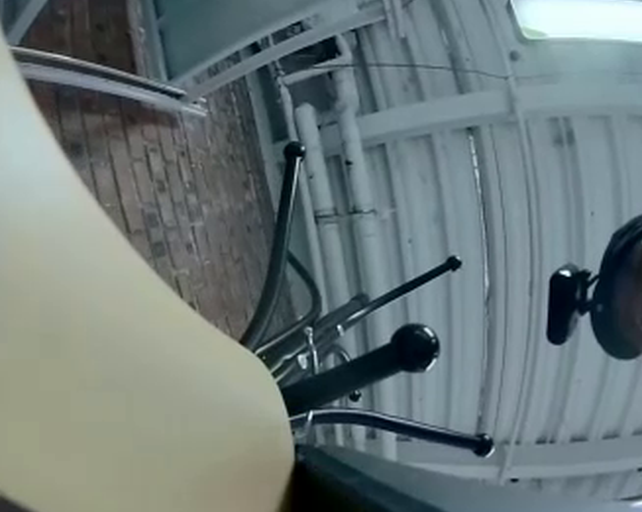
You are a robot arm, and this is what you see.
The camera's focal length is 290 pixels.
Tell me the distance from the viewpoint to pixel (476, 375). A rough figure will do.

Maybe 163 cm.

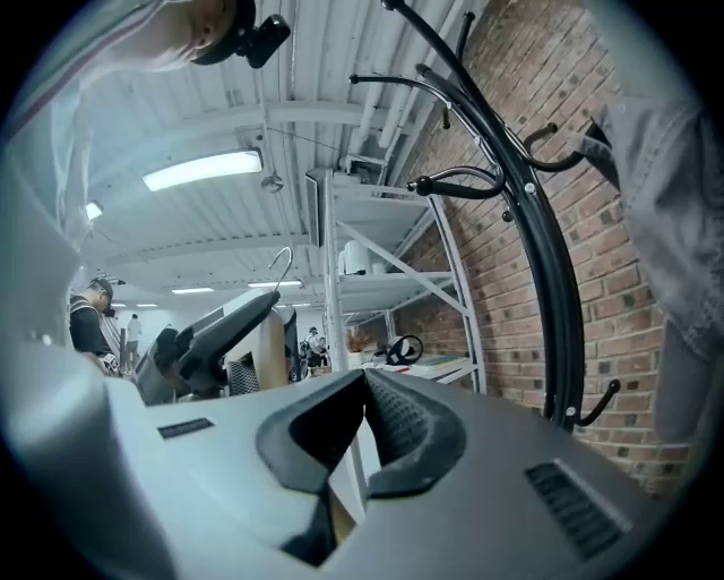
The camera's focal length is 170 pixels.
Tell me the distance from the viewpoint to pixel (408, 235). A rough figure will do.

Maybe 118 cm.

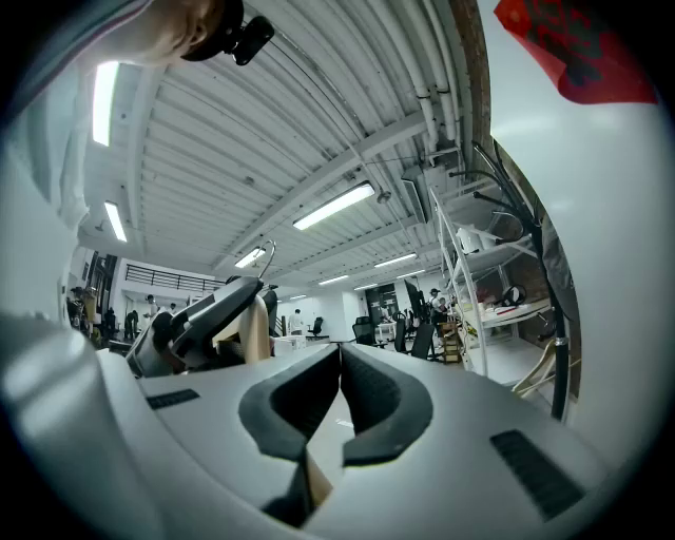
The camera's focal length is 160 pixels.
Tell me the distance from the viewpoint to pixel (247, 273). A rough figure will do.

Maybe 431 cm.

